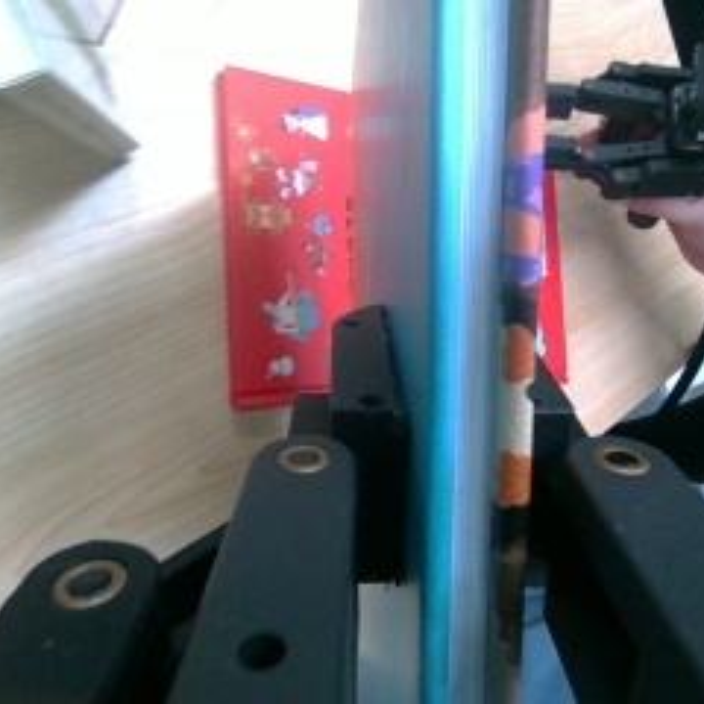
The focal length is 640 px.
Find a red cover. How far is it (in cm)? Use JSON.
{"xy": [286, 139], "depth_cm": 34.0}
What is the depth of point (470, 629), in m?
0.072
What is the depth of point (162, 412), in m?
0.308
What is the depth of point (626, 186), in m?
0.376
